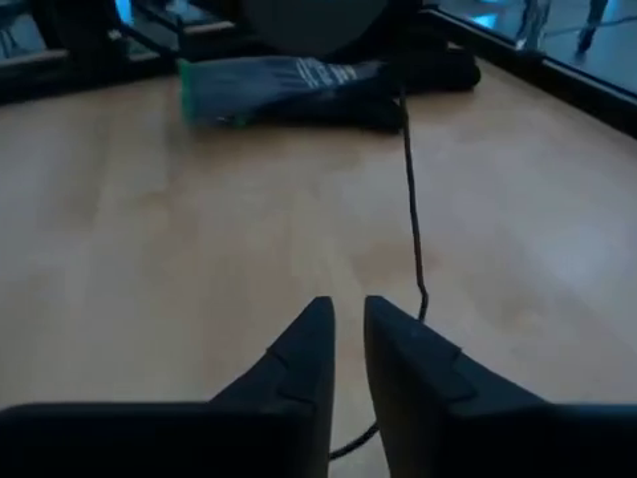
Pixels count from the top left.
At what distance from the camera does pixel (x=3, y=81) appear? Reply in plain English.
Pixel (x=3, y=81) sits about 16.3 inches away.
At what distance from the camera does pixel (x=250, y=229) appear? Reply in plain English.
Close to 9.6 inches.
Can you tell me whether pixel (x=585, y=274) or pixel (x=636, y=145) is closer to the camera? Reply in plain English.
Pixel (x=585, y=274), it seems.
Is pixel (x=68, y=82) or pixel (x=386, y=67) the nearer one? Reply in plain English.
The nearer one is pixel (x=386, y=67).
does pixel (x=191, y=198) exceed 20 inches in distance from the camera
no
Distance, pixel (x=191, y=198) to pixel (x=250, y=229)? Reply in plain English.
About 2.1 inches.
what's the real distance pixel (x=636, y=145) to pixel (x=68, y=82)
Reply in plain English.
I get 19.3 inches.
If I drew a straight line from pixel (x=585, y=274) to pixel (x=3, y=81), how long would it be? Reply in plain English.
Roughly 20.2 inches.
